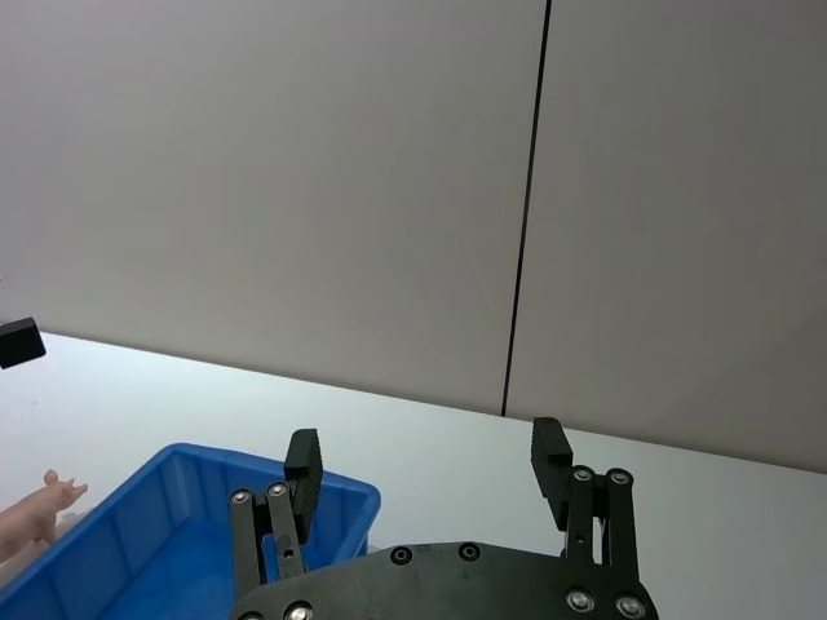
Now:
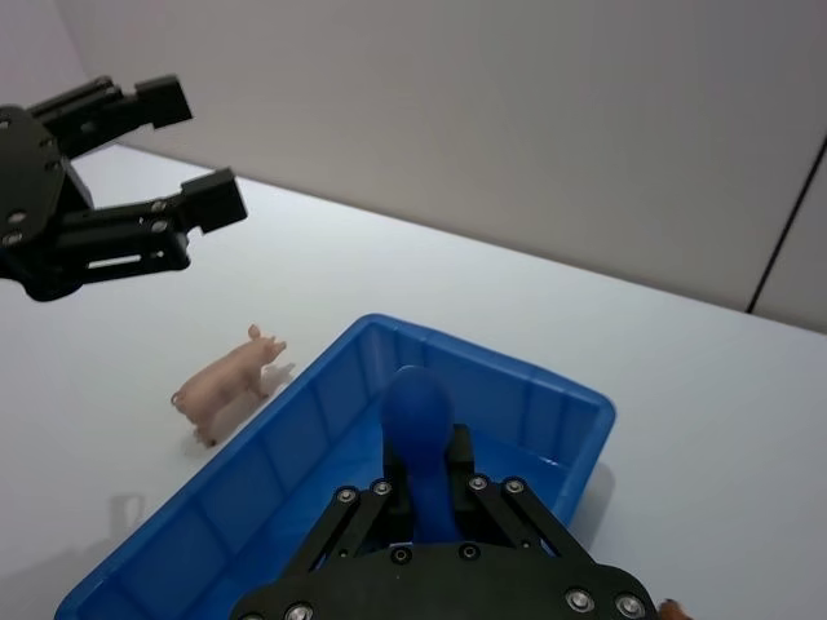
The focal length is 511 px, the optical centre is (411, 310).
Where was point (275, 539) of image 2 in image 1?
out of view
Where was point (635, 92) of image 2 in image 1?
[391, 255]
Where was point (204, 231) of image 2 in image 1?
[4, 367]
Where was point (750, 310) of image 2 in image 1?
[503, 414]
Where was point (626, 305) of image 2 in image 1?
[408, 419]
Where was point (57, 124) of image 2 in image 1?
out of view
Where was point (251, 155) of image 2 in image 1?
[60, 310]
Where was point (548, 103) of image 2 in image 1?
[331, 263]
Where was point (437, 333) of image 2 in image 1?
[235, 453]
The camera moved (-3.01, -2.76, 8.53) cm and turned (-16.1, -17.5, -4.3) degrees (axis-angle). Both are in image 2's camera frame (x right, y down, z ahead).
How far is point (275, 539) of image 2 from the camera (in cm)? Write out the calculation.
Same point in image 1: out of view, so can't triangulate
Estimated depth: about 30.9 cm
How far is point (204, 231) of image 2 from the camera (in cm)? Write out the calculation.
Same point in image 1: (4, 367)
Lens distortion: small
Without the rotation = (4, 367) rotated by (16.1, 17.5, 4.3) degrees = (213, 203)
Shift in y = 203 - 231 = -28 px
Pixels from centre = 203 - 310 = -107 px
Depth = (focal length * move down - pixels from centre * move ahead) / shift = (511 * (-2.76) - (-107) * 8.53) / (-28) = (-1410.36 - (-912.71)) / (-28) = -497.65 / (-28) = 17.8 cm
